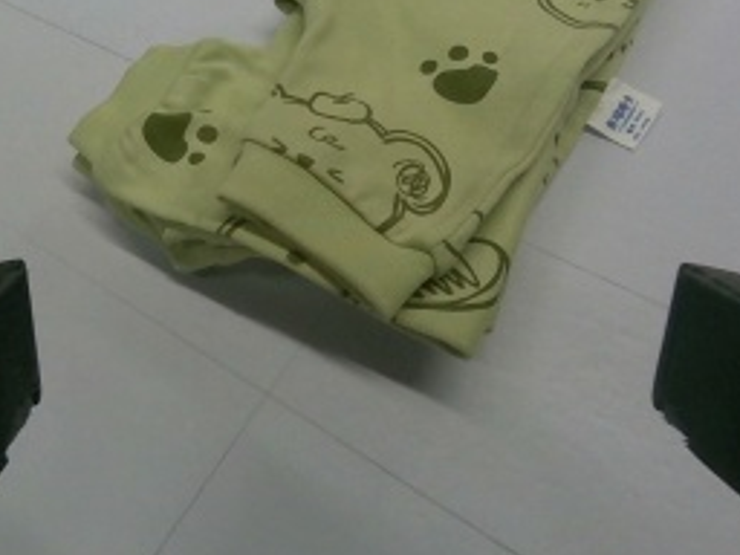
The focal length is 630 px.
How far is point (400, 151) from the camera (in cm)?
20.7
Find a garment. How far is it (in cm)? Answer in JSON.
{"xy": [394, 114], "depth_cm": 21.8}
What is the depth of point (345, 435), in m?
0.19
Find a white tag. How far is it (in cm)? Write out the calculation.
Position in the image: (622, 114)
Endpoints: (599, 103), (648, 127)
Size in the image = √((648 − 599)² + (127 − 103)²) = 55 px
True size ≈ 2.0 cm
Distance from the camera = focal length × true size ÷ size in the image = 630 × 2.0 ÷ 55 = 22.9 cm
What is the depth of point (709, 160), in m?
0.23
